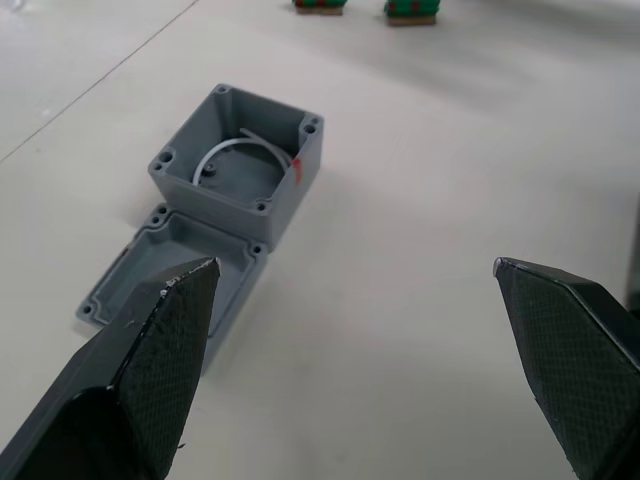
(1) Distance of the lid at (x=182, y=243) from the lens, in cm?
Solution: Roughly 20.6 centimetres.
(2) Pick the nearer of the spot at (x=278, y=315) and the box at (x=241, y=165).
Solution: The spot at (x=278, y=315) is nearer.
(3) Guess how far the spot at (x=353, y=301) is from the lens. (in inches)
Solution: Roughly 7.8 inches from the viewpoint.
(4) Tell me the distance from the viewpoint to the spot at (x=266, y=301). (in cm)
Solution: 19.5 centimetres, roughly.
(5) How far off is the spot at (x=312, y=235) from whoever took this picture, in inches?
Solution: 8.5 inches, roughly.
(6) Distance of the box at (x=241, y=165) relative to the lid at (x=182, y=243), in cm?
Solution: It's about 5.6 centimetres.
